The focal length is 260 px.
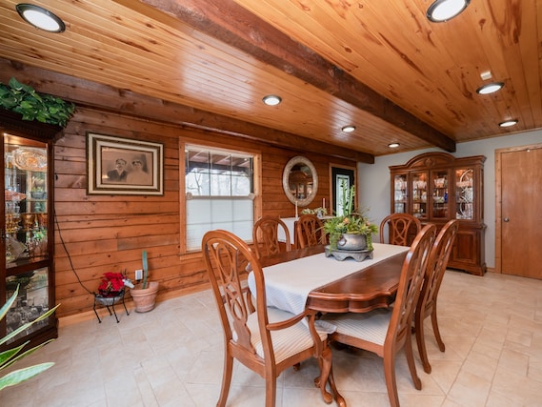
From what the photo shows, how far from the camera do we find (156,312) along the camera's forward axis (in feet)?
9.57

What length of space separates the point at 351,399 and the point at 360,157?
14.9ft

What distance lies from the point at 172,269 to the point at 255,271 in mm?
2495

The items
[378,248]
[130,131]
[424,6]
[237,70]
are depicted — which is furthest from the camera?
[130,131]

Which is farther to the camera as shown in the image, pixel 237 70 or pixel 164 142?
pixel 164 142

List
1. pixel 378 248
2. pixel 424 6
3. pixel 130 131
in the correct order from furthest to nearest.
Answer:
pixel 130 131 > pixel 378 248 > pixel 424 6

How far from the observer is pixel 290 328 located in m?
1.53

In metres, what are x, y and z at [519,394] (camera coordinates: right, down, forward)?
(1.56, 1.19, 1.60)

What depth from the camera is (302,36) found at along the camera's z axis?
1.69 m

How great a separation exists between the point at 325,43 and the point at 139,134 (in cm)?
230

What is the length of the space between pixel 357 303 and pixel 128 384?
1636mm

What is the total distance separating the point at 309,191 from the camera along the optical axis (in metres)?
4.91

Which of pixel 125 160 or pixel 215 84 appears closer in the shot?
pixel 215 84

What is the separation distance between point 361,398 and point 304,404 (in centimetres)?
36

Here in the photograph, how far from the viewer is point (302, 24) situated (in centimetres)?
158

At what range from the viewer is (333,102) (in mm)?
2756

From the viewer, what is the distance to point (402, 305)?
1.38 meters

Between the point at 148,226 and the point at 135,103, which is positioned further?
the point at 148,226

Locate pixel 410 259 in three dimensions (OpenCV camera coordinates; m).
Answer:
(0.70, 0.28, 1.29)

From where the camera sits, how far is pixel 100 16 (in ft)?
5.06

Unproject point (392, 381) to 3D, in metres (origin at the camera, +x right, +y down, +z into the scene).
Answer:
(0.68, 0.99, 1.45)

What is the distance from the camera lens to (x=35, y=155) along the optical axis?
2.37 meters

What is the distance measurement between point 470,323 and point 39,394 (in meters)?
3.47
